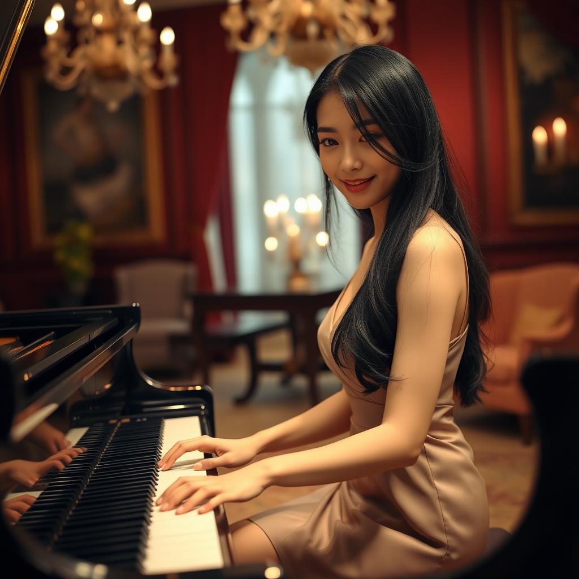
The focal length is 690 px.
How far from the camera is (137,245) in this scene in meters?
8.06

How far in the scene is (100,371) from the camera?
1.76m

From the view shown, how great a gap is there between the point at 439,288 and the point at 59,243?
6678 millimetres

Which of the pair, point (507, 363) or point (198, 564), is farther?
point (507, 363)

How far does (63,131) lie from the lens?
8055 mm

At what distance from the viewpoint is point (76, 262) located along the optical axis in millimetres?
7379

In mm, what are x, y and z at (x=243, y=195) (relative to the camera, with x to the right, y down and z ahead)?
(-540, -1097, 8109)

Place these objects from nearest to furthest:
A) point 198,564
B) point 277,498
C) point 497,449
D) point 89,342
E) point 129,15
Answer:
point 198,564, point 89,342, point 277,498, point 497,449, point 129,15

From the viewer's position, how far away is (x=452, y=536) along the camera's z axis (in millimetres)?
1398

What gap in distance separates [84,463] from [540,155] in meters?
6.28

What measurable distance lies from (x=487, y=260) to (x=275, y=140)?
6518 mm

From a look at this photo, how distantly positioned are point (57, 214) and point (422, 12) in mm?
4656

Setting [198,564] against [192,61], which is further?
[192,61]

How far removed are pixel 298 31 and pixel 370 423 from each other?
3.39 m

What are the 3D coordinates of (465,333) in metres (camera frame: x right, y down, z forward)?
(0.38, 0.09, 1.50)

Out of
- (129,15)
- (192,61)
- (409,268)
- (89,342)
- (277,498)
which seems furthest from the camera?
(192,61)

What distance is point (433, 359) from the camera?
132cm

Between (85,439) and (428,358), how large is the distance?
730 mm

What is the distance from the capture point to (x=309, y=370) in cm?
529

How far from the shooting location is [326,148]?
1.53 meters

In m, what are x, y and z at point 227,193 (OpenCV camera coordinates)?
(-0.72, -1.12, 8.02)

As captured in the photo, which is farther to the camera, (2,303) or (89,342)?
(2,303)

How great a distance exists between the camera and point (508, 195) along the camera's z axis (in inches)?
277
